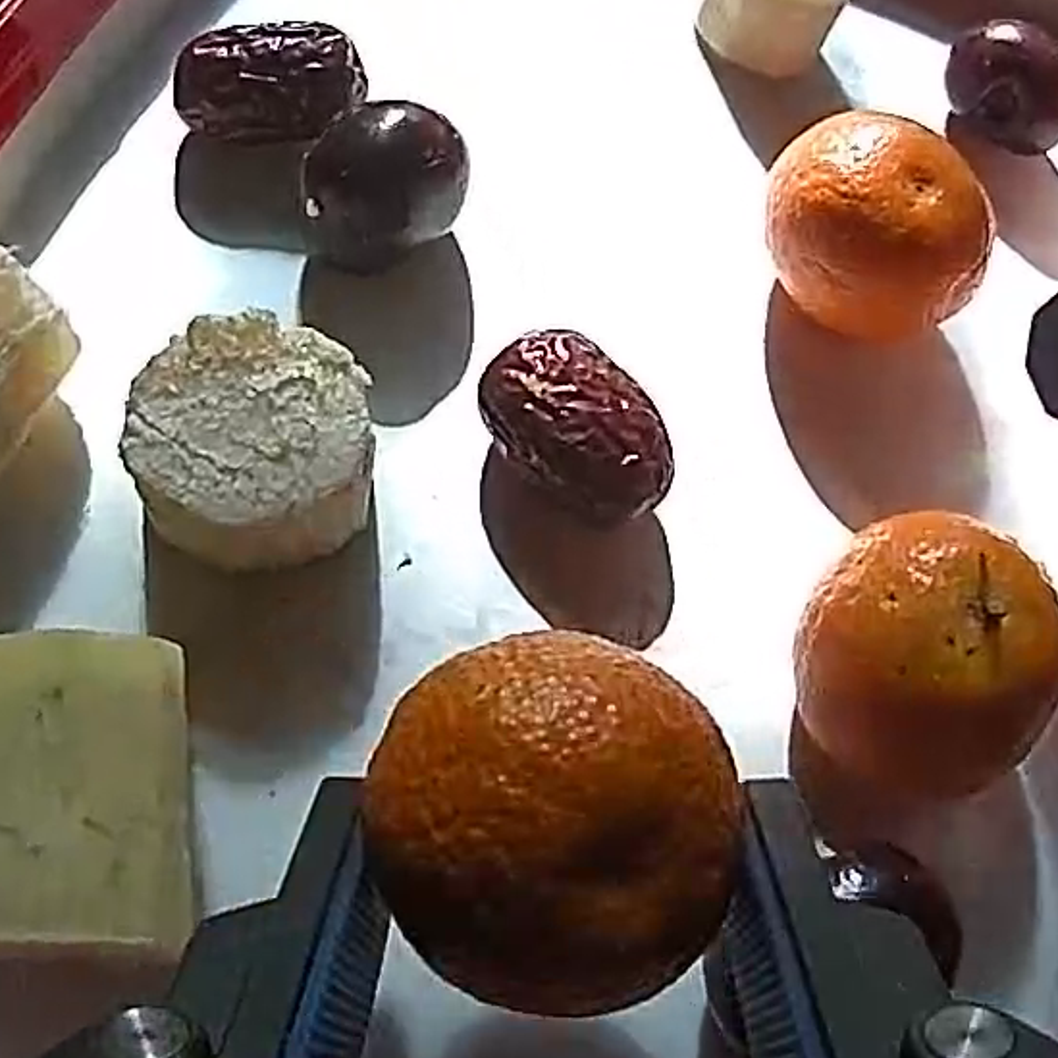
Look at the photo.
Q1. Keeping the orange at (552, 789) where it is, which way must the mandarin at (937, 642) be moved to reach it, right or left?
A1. left

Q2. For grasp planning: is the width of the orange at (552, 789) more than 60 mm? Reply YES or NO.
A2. NO

